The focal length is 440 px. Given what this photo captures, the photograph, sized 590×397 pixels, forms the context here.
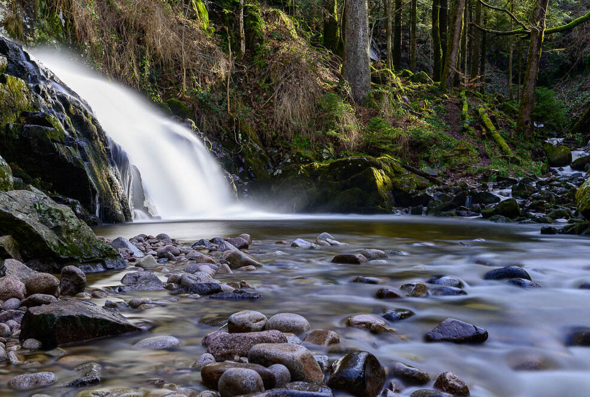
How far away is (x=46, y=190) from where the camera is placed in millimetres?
6734

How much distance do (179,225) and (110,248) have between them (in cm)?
379

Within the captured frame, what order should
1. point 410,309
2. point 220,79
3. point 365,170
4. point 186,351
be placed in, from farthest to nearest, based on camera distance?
point 220,79
point 365,170
point 410,309
point 186,351

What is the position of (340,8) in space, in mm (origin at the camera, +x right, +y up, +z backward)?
(1867, 7838, -17922)

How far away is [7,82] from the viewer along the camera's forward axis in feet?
21.9

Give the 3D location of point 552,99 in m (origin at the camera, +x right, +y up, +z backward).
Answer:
(11.81, 4.56, -20.03)

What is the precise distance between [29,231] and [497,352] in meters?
3.49

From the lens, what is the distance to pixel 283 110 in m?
12.6

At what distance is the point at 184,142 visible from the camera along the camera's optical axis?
10.7 meters

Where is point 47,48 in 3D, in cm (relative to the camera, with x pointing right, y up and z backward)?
(-573, 349, -1009)

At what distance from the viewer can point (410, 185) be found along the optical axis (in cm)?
1145

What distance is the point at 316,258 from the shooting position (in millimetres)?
4711

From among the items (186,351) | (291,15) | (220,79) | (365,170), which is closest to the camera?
(186,351)

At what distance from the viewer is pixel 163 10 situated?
11.8 meters

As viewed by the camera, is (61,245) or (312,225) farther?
(312,225)

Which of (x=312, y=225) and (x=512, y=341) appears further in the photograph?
(x=312, y=225)

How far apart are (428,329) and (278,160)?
400 inches

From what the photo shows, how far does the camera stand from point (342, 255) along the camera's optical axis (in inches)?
178

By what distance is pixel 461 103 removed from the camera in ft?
59.2

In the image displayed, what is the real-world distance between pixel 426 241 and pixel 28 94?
6574 mm

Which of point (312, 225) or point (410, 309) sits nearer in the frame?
point (410, 309)

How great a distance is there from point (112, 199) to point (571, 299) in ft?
22.9

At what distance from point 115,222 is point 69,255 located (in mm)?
4162
